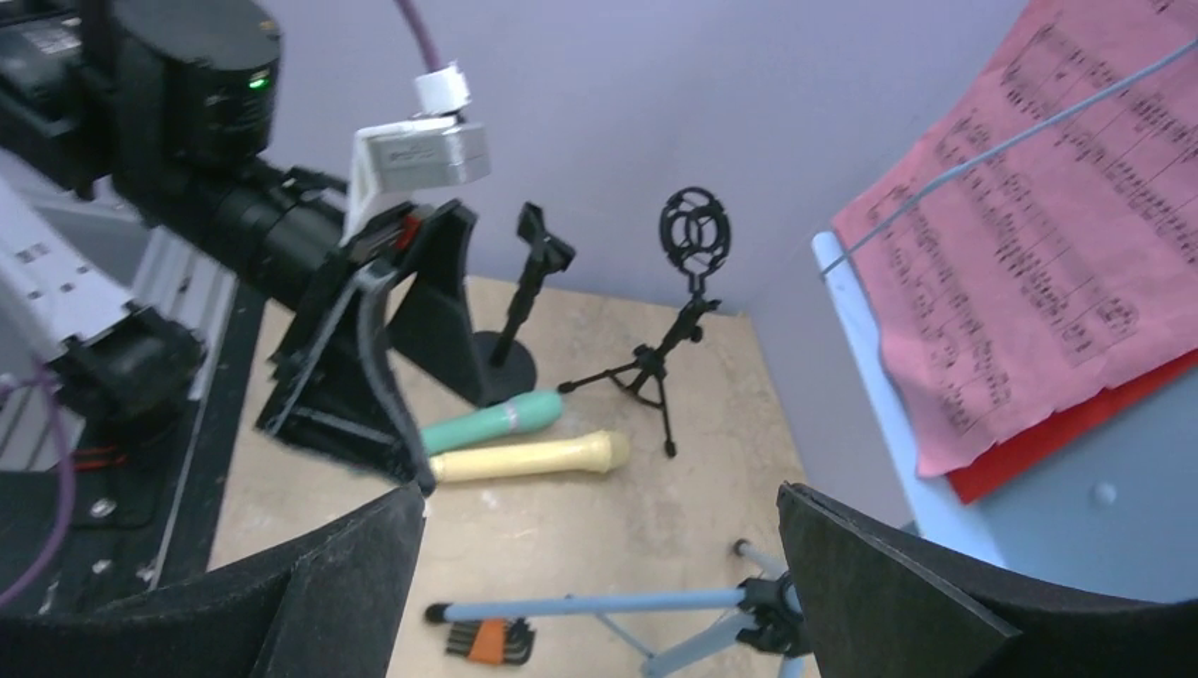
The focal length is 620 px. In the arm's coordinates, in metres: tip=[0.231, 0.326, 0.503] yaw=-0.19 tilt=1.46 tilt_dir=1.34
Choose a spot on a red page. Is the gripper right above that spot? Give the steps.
Red page: pixel (1087, 423)
Spot straight below the gripper: below the picture
Offset right in the picture ≈ 0.185 m
Offset up in the picture ≈ 0.054 m
Picture right, in the arm's axes = (cos(yaw), sin(yaw)) = (cos(-0.19), sin(-0.19)) = (0.982, -0.189)
Picture up, in the arm's axes = (-sin(yaw), cos(yaw)) = (0.189, 0.982)
Move = offset right × picture right + offset up × picture up = 0.185 × (0.982, -0.189) + 0.054 × (0.189, 0.982) = (0.192, 0.018) m
Target = tip + move = (0.231, 0.326) + (0.192, 0.018) = (0.423, 0.344) m
Distance to move = √(0.192² + 0.018²) = 0.193 m
Lined up (within 0.02 m)? 0.193 ≥ 0.02, so no
